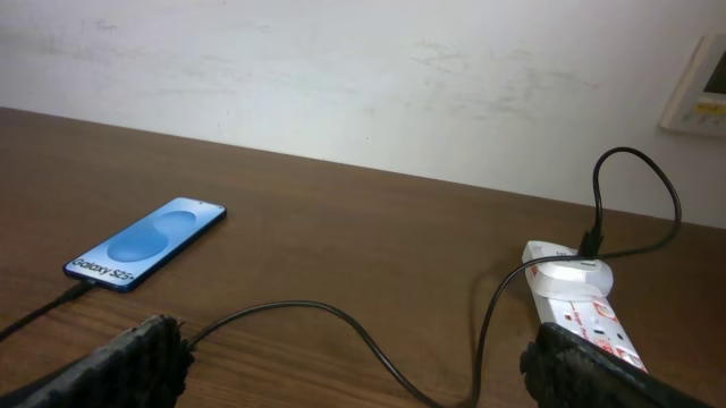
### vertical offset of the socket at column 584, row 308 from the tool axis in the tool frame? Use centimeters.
15.6 centimeters down

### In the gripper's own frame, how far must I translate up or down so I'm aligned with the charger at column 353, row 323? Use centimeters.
15.9 centimeters down

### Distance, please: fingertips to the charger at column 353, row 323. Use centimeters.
approximately 24.0 centimeters

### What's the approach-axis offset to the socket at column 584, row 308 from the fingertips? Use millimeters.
approximately 195 millimeters

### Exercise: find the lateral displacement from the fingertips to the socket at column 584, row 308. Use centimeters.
20.5 centimeters to the right

